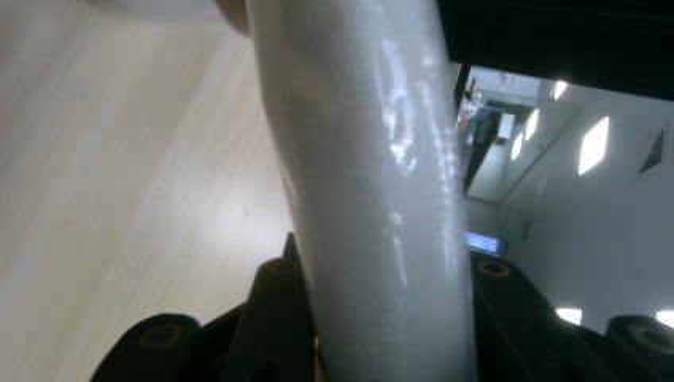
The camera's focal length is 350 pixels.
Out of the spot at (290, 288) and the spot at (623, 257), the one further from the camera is the spot at (623, 257).
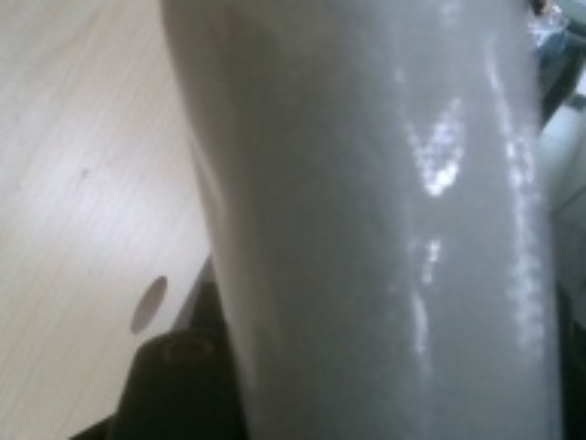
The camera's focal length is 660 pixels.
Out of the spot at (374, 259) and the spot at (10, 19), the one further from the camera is the spot at (10, 19).
